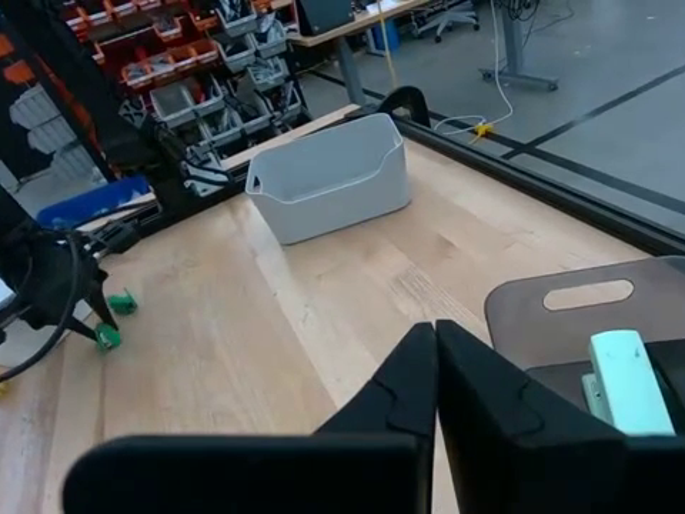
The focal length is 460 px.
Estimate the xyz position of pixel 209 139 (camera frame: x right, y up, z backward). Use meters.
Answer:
(-0.629, 0.561, -2.282)

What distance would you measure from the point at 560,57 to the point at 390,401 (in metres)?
3.78

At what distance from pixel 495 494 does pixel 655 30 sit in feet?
13.30

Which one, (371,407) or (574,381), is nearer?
(371,407)

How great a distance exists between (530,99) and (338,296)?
2794 mm

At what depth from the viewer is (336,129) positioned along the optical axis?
2.077 ft

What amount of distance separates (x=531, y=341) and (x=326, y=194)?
304 millimetres

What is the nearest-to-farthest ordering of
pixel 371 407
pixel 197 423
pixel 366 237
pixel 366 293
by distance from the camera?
pixel 371 407 → pixel 197 423 → pixel 366 293 → pixel 366 237

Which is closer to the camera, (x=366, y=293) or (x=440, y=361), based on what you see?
(x=440, y=361)

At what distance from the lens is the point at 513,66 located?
9.904 ft

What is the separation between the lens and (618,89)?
2.52m

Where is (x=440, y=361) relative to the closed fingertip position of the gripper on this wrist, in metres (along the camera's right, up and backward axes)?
(-0.003, 0.000, 0.024)

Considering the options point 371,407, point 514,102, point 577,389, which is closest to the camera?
point 371,407

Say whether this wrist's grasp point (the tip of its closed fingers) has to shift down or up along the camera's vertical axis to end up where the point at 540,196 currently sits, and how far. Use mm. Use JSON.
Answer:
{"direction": "up", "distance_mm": 86}

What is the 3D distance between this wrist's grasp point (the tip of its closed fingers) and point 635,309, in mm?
243

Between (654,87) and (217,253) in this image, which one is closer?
(217,253)

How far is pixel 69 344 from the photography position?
1.846ft

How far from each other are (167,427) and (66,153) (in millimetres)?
2605

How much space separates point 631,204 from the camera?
169.6 centimetres

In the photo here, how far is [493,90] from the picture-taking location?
3082mm

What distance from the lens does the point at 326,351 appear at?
0.42 m

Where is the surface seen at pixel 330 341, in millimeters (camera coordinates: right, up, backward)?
(-10, -78, -426)

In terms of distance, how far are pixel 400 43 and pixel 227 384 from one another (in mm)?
5063

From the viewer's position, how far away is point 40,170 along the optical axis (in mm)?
3757

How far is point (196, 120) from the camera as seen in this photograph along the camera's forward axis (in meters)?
2.23

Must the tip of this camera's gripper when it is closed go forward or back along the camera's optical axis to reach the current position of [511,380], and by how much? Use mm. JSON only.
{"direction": "back", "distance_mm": 36}

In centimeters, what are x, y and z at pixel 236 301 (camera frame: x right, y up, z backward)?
(-11.6, -5.0, -52.4)
